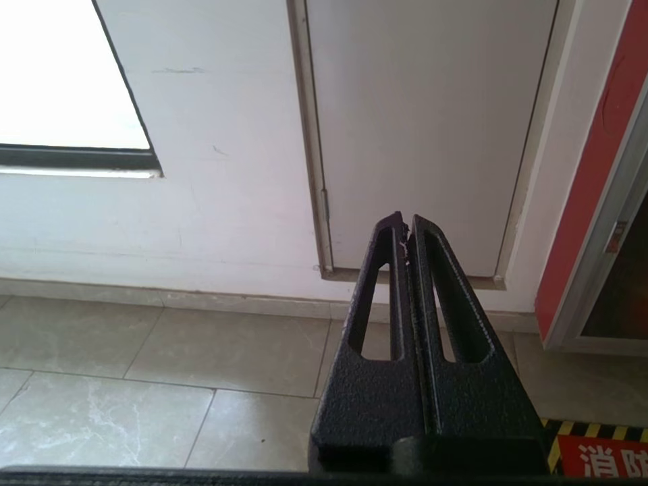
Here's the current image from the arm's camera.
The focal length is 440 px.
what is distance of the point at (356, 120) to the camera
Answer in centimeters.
105.9 cm, roughly.
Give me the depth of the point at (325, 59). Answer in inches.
38.5 in.
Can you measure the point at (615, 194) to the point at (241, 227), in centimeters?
95.7 cm or so.
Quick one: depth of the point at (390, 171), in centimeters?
About 113.3 cm.
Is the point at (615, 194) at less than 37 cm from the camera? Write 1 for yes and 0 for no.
0
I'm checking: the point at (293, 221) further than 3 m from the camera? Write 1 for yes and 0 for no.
0
